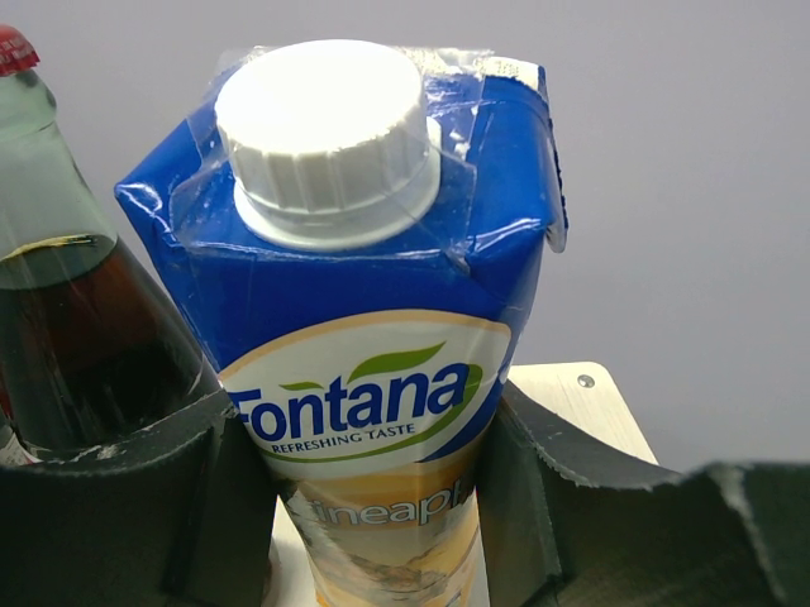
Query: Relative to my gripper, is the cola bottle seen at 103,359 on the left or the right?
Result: left
